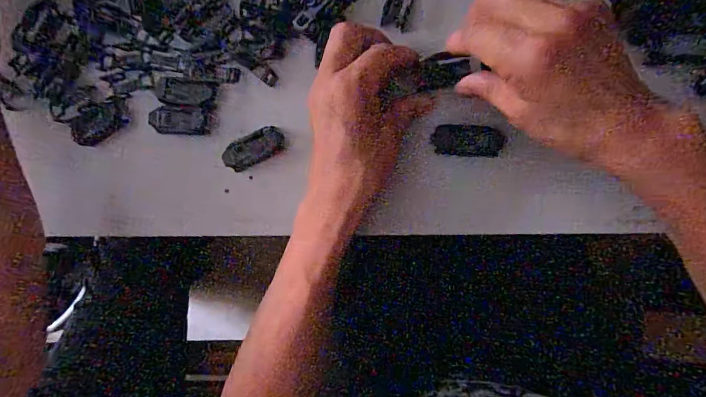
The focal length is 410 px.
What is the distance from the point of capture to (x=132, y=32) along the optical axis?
0.342m

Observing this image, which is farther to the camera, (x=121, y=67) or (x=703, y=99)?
(x=121, y=67)

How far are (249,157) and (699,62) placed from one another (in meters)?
0.331

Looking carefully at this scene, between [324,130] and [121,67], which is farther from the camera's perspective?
[121,67]

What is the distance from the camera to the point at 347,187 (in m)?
0.269

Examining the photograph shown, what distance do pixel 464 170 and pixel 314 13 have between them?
0.165 m

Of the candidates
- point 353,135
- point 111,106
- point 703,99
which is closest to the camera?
point 353,135

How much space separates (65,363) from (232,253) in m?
0.253

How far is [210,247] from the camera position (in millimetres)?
627

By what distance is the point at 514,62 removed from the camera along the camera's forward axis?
0.226 meters

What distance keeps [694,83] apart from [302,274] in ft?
1.010

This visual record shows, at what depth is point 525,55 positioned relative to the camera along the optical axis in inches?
8.71

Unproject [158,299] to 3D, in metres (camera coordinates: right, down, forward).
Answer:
(-0.273, 0.142, 0.569)

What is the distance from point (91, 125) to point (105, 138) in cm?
1.5

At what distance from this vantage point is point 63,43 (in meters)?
0.342

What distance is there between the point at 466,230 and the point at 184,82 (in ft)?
0.831

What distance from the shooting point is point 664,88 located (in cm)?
29.8

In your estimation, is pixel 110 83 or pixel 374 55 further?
pixel 110 83

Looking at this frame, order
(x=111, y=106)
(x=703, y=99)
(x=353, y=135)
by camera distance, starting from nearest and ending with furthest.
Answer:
(x=353, y=135), (x=703, y=99), (x=111, y=106)

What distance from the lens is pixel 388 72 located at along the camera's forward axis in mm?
276

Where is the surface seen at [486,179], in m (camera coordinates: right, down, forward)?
(0.101, -0.015, 0.313)

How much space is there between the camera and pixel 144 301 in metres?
0.555

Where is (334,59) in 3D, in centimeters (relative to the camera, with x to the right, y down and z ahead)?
(-1.2, -9.1, 26.9)
